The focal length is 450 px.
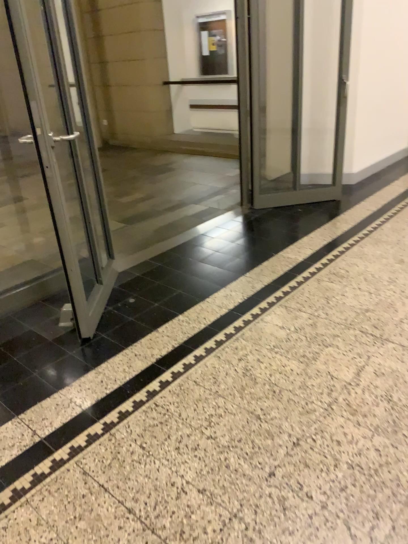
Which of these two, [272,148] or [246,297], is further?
[272,148]

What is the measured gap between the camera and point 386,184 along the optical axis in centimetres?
452

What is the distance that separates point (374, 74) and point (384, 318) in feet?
9.63

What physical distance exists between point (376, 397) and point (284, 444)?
0.48 meters

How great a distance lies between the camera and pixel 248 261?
3.17 m

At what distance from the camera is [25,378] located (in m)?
2.17

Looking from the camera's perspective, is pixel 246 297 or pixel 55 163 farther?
pixel 246 297

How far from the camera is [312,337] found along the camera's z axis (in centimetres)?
231

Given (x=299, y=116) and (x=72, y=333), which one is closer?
(x=72, y=333)

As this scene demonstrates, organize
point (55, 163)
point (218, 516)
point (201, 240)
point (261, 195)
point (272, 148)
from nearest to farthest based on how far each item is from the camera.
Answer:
point (218, 516)
point (55, 163)
point (201, 240)
point (261, 195)
point (272, 148)

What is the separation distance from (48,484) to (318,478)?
95 cm

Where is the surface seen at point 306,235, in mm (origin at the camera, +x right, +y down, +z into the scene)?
(800, -235, 3523)

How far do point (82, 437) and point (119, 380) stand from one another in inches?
13.9

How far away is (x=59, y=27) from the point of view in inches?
87.2

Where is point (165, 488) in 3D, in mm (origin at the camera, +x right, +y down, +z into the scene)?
(-129, 768, 1563)

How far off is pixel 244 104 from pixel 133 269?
1784 millimetres

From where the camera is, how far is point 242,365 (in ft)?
7.05

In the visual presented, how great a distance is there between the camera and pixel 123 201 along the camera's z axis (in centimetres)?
467

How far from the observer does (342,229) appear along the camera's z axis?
3580mm

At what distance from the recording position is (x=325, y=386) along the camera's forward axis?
1.97 m

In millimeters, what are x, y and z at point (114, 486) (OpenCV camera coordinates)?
(-310, 773, 1588)

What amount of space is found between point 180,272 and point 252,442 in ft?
5.06

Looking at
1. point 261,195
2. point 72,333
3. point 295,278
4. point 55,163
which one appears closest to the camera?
point 55,163
